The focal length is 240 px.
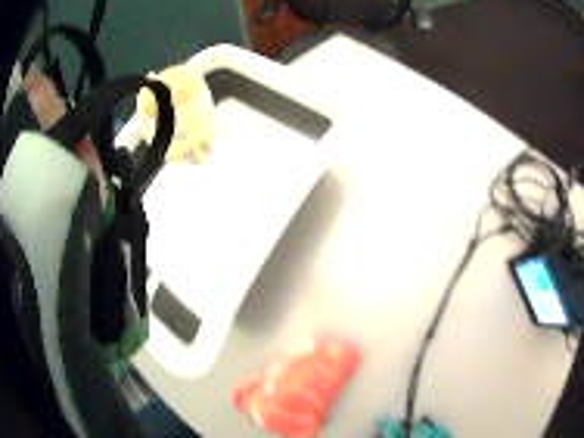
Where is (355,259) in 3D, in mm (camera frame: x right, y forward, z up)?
(86, 327, -59)

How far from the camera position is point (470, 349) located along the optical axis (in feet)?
0.82

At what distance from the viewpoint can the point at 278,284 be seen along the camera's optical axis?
349 millimetres

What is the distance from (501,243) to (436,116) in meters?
0.25

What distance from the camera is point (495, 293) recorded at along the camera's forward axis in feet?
0.83

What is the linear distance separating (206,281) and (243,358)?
0.14 m

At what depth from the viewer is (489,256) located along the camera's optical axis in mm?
270

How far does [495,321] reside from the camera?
24.4 centimetres

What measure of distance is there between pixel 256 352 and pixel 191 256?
16.3 cm

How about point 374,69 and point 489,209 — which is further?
point 374,69

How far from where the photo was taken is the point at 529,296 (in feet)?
0.72

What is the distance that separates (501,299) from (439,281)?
4.17 inches

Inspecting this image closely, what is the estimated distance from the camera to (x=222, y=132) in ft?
1.11

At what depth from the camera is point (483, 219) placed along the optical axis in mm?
283

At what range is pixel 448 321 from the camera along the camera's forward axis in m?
0.27

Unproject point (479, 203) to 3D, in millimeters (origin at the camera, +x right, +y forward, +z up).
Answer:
(285, 287, 14)

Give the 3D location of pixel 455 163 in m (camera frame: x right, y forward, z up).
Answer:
(0.258, 0.309, 0.085)

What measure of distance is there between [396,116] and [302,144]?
0.18 m

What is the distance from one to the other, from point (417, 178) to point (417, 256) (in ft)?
0.40
